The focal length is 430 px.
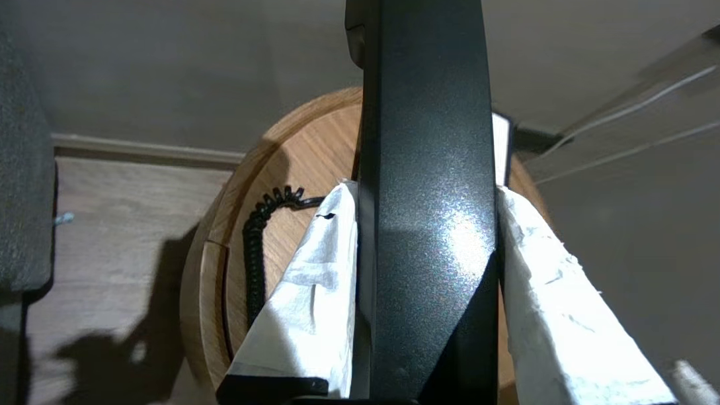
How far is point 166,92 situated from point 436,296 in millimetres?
587

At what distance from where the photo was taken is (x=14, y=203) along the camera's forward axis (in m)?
0.450

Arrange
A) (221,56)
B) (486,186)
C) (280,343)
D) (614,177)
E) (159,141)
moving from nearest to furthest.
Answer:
(280,343) → (486,186) → (221,56) → (159,141) → (614,177)

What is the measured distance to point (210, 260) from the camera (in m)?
0.324

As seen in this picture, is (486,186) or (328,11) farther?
(328,11)

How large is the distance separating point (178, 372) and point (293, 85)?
0.582 metres

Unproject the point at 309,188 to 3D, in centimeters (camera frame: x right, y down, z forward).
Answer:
(-4.4, -1.3, 38.8)

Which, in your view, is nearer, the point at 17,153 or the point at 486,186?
the point at 486,186

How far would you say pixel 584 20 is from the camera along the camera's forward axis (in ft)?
1.635

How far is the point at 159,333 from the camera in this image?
80.7cm

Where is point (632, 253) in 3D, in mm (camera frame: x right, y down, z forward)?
(643, 120, 960)

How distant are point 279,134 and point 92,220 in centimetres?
58.0

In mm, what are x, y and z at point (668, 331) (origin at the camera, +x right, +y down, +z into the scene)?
(681, 283, 883)

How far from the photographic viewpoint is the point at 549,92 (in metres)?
0.682

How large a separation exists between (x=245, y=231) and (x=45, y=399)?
2.116 feet

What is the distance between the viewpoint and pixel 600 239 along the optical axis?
103.7cm

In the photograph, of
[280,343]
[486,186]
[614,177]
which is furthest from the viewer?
[614,177]

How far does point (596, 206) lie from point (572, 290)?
3.627 ft

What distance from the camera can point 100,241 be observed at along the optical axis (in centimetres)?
78.5

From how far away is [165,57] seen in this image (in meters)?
0.515

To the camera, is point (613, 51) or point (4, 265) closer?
point (4, 265)

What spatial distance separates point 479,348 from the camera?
109 mm

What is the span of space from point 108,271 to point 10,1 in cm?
50.2
